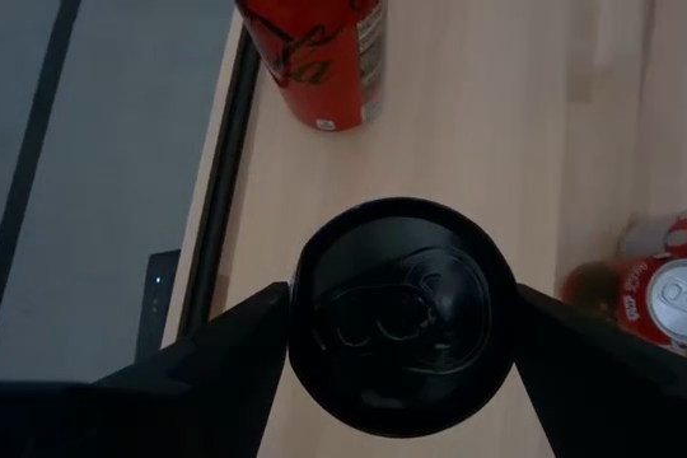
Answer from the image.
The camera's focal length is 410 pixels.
Sideways direction to move the gripper toward the Coke can seen at column 662, row 294? Format: JSON
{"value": "right"}

Gripper fingertips to the red can seen at column 317, row 37, straight line: at most 7 cm? Format: JSON
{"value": false}

Which way, closer to the camera or farther from it, must the red can seen at column 317, row 37 be carried to arrive at the Coke can seen at column 662, row 294? Format: JSON
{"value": "farther"}

